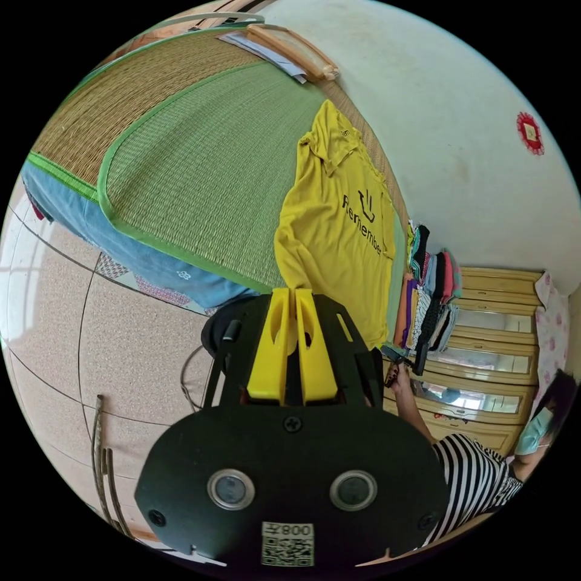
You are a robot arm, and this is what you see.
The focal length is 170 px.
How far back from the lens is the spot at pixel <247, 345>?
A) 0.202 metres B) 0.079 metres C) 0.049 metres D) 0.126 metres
B) 0.079 metres
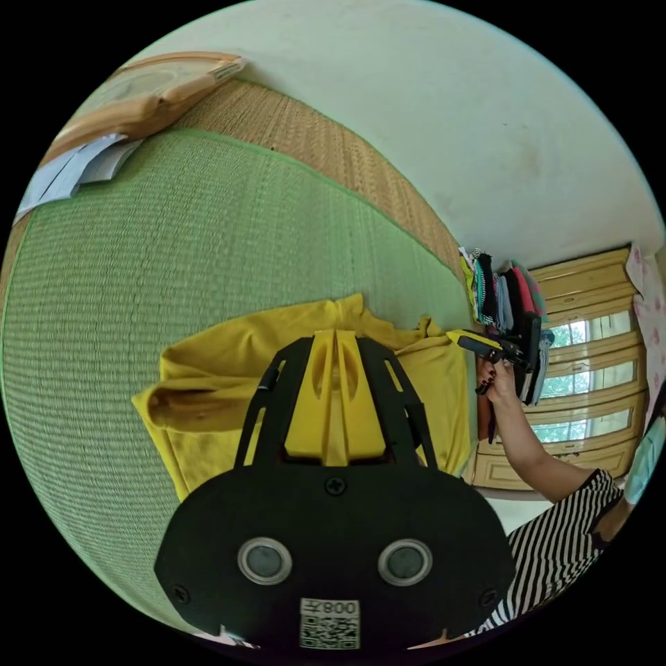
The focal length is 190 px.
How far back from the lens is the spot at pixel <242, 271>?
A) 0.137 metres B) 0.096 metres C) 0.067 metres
A) 0.137 metres
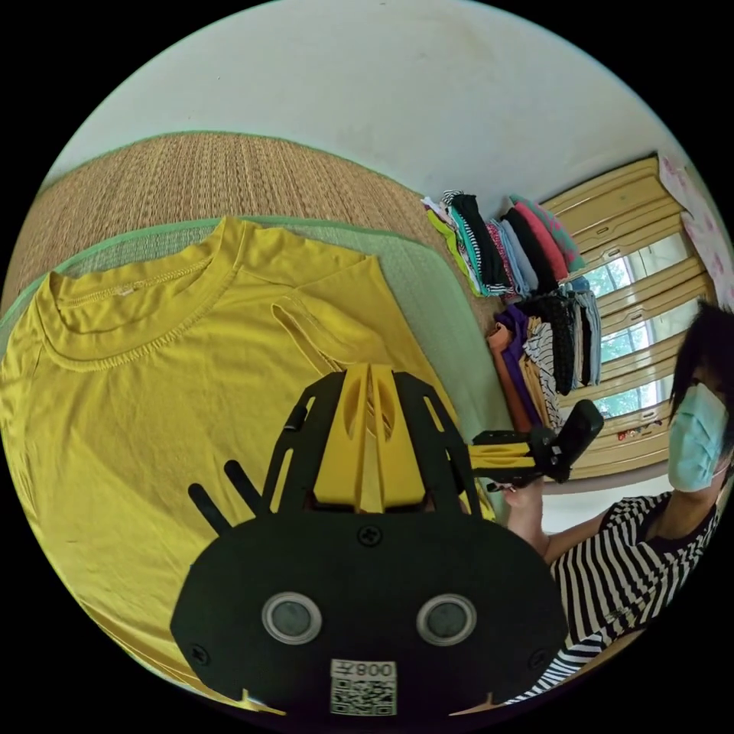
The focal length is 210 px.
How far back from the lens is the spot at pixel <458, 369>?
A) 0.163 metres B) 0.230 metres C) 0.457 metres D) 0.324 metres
D) 0.324 metres
